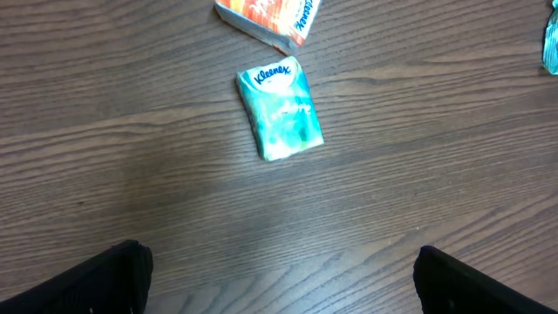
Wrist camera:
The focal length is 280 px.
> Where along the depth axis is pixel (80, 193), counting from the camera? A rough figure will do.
23 centimeters
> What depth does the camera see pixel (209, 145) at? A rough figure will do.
24 centimeters
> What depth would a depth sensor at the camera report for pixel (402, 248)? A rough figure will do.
28 centimeters
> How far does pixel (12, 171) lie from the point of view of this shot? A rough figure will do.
22 centimeters
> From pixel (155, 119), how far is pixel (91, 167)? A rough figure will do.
6 centimeters
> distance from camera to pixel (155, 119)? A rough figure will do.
23 centimeters
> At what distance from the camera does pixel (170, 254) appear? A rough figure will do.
24 centimeters
